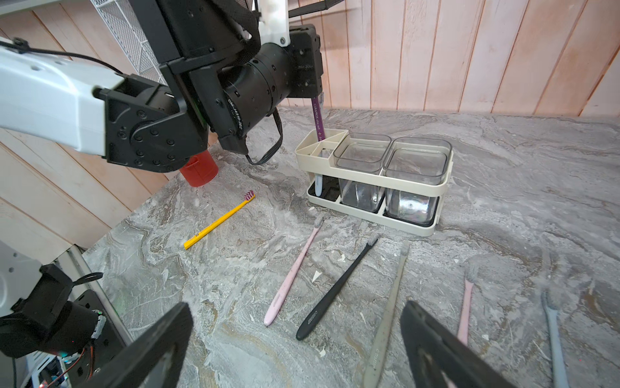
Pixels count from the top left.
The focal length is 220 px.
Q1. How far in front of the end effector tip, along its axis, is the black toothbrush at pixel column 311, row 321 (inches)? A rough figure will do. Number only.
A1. 5

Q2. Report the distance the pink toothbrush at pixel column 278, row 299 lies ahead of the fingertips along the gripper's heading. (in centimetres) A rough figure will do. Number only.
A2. 16

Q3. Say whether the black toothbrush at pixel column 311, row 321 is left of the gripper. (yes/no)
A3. no

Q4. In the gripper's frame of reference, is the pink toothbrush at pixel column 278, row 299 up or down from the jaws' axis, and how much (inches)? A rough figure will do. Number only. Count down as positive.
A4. 8

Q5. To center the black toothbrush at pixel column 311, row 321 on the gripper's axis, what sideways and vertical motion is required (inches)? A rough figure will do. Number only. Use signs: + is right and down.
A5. [1, 8]

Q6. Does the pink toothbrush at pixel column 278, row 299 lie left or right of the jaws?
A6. left

